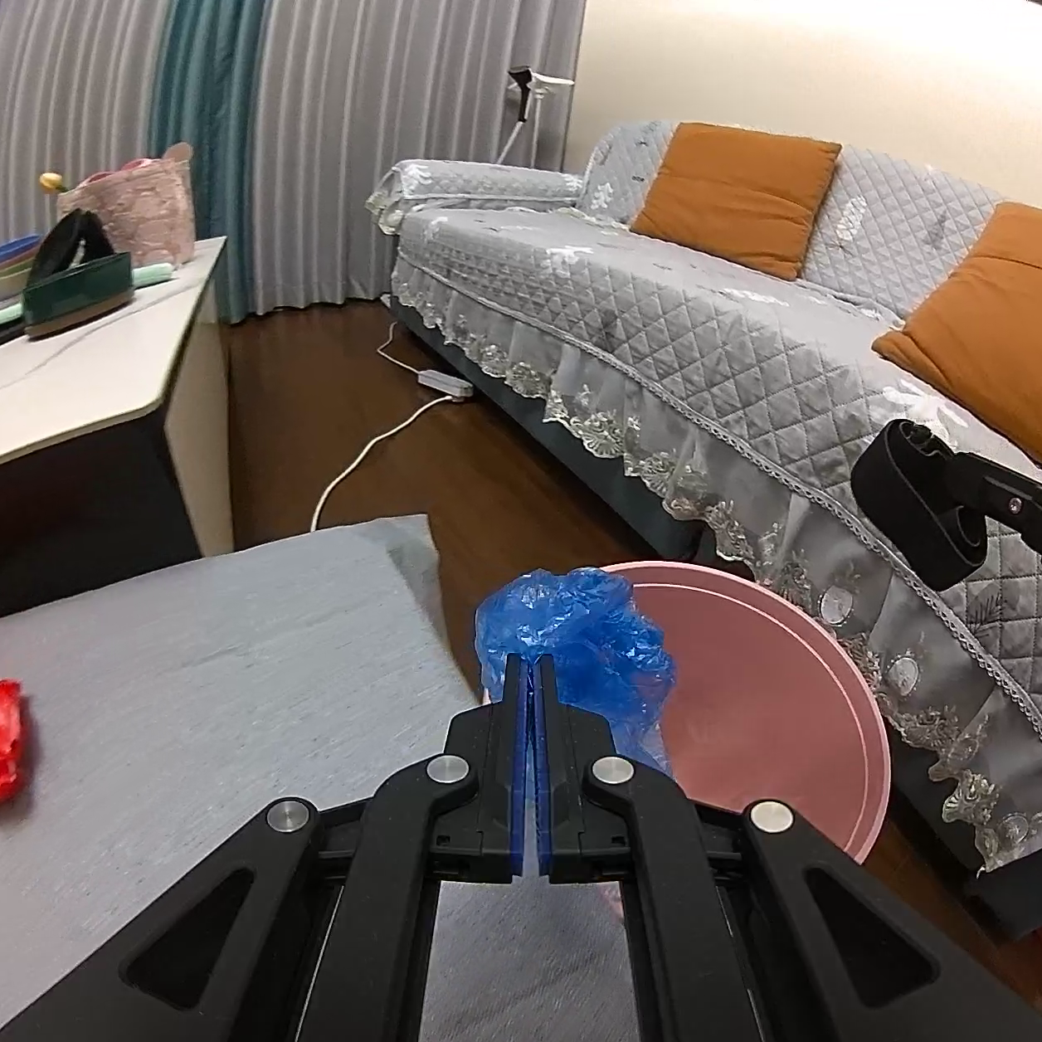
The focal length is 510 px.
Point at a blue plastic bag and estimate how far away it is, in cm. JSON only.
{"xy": [583, 620], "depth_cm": 13.0}
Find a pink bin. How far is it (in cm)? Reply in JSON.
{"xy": [768, 713], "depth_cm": 35.2}
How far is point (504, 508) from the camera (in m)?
0.86
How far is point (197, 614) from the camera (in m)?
0.22
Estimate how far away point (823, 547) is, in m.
0.47
